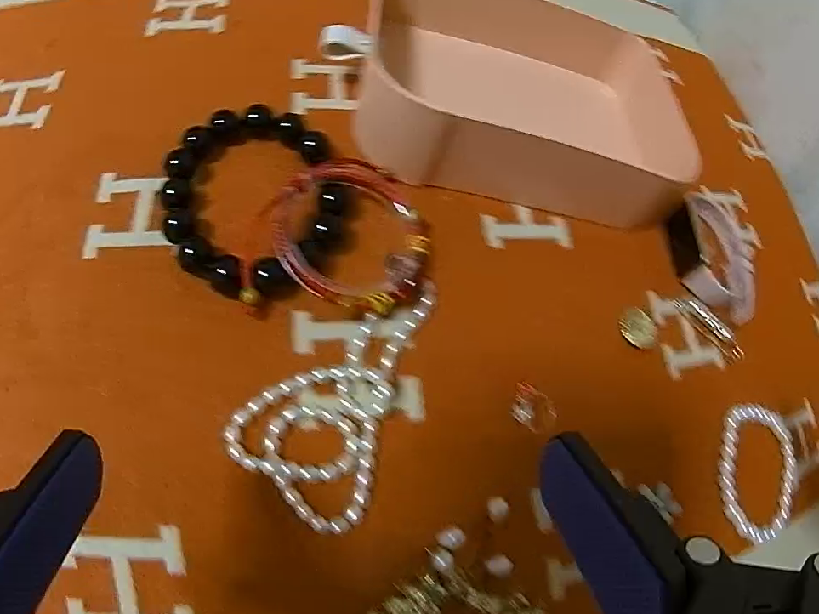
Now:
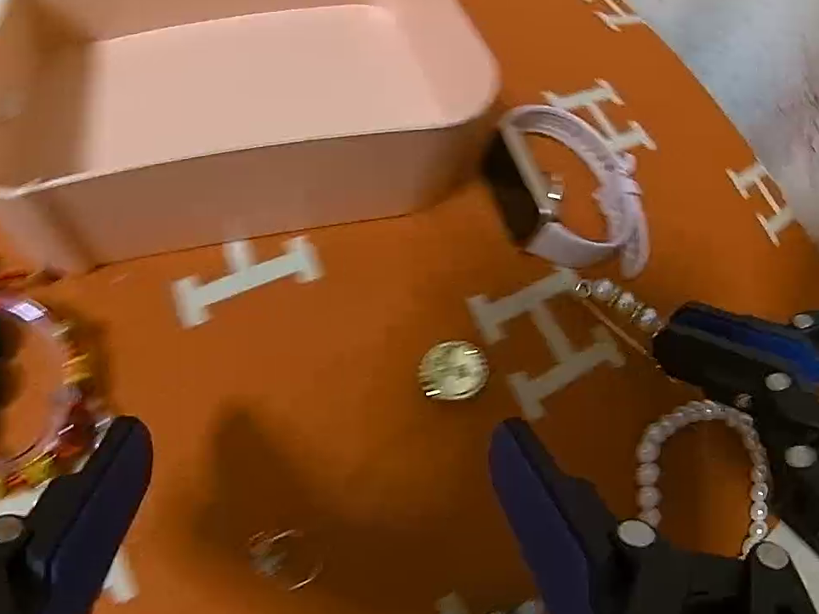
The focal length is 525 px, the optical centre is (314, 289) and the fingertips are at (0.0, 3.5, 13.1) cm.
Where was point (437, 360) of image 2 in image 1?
[629, 317]
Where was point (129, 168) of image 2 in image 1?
[504, 127]
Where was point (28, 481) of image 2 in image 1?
[360, 314]
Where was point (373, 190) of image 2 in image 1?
[615, 205]
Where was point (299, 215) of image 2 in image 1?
[563, 204]
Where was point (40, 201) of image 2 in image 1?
[447, 121]
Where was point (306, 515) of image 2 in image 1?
[550, 386]
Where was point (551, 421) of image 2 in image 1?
[682, 383]
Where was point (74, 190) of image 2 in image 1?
[472, 125]
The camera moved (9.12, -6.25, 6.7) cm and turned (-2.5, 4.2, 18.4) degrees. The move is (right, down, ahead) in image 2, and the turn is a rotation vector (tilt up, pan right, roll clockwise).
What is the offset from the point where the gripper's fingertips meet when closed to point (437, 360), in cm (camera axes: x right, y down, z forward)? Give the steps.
In image 1: (629, 317)
Lens distortion: too large to triangulate
Depth by eye ~ 15.7 cm
Right of the camera = (x - centre x) * depth / focal length = (437 - 314) * 15.7 / 525 = 3.7 cm
Down from the camera = (y - centre y) * depth / focal length = (360 - 289) * 15.7 / 525 = 2.1 cm
Offset = (right, down, depth) - fingertips = (3.7, 2.1, 15.7) - (0.0, 3.5, 13.1) = (3.7, -1.4, 2.6) cm
Between the fingers? no
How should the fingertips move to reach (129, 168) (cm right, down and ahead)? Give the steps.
In image 1: (504, 127)
Lens distortion: too large to triangulate
Depth by eye ~ 13.2 cm
Right of the camera ~ -5.0 cm
Down from the camera ~ -3.2 cm
Offset = (right, down, depth) - fingertips = (-5.0, -3.2, 13.2) - (0.0, 3.5, 13.1) = (-5.0, -6.7, 0.1) cm
Between the fingers? no
